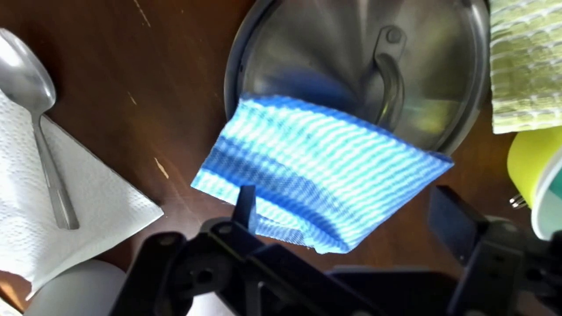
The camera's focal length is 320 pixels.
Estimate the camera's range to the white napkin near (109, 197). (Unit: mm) 259
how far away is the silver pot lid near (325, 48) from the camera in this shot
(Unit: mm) 214
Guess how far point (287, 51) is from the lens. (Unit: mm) 215
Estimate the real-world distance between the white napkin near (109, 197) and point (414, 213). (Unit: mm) 272
